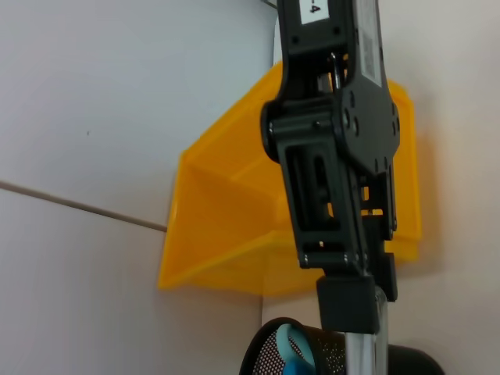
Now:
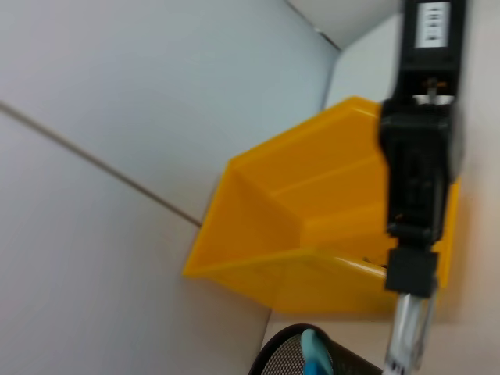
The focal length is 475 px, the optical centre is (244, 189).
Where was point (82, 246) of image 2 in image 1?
[42, 287]
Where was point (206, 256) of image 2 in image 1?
[179, 261]
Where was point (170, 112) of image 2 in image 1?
[106, 120]
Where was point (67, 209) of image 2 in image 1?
[16, 253]
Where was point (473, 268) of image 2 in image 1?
[447, 209]
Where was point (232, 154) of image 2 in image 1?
[184, 146]
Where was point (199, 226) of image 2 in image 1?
[165, 232]
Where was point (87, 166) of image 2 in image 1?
[27, 201]
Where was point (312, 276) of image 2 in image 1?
[282, 260]
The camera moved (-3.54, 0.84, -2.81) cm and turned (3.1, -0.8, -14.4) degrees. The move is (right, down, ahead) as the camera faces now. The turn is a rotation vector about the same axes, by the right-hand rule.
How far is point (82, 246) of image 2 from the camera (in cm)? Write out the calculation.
Match in image 1: (42, 287)
Lens distortion: small
Without the rotation = (42, 287) rotated by (-3.1, 0.8, 14.4) degrees = (27, 260)
Disparity in x = 27 − 82 = -55 px
Pixels from centre = 27 − 244 = -217 px
Depth = (focal length × move right − pixels from centre × move ahead) / disparity = (475 × (-3.54) − (-217) × (-2.81)) / (-55) = (-1681.5 − 609.77) / (-55) = -2291.27 / (-55) = 41.7 cm
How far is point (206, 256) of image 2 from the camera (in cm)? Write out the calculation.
Match in image 1: (179, 261)
Lens distortion: small
Without the rotation = (179, 261) rotated by (-3.1, 0.8, 14.4) degrees = (166, 269)
Disparity in x = 166 − 206 = -40 px
Pixels from centre = 166 − 244 = -78 px
Depth = (focal length × move right − pixels from centre × move ahead) / disparity = (475 × (-3.54) − (-78) × (-2.81)) / (-40) = (-1681.5 − 219.18) / (-40) = -1900.68 / (-40) = 47.5 cm
